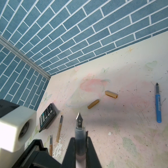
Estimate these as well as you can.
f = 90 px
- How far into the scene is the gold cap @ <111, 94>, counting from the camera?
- 39.6 cm
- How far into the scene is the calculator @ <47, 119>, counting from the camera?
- 51.8 cm
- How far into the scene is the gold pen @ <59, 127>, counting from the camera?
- 46.5 cm
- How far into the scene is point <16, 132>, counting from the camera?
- 7.1 cm
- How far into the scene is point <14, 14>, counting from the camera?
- 49.0 cm
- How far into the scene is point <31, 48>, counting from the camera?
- 65.8 cm
